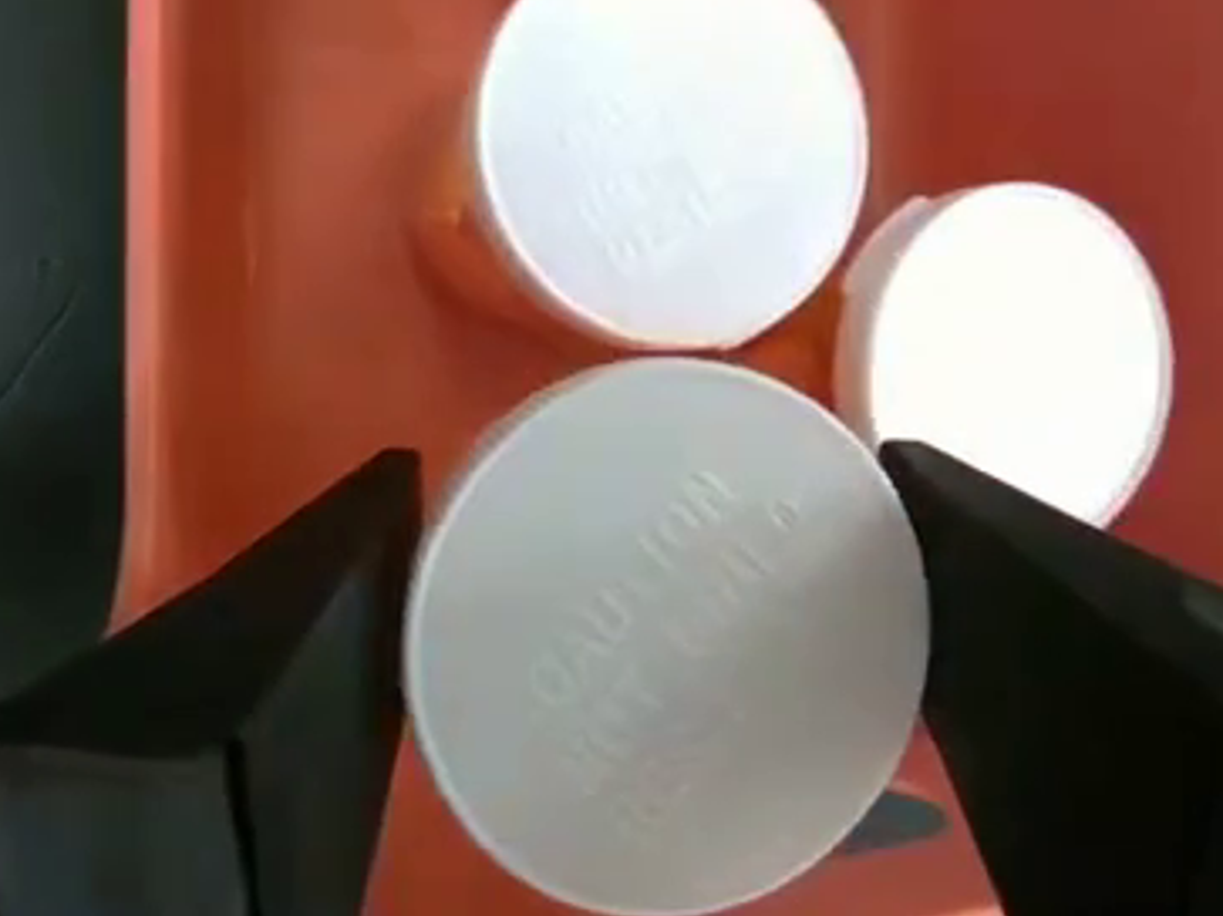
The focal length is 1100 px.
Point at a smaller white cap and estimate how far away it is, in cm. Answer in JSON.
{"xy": [668, 136], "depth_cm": 11.7}
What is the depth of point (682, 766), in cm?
8.3
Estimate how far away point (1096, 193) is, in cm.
16.2
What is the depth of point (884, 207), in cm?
19.9
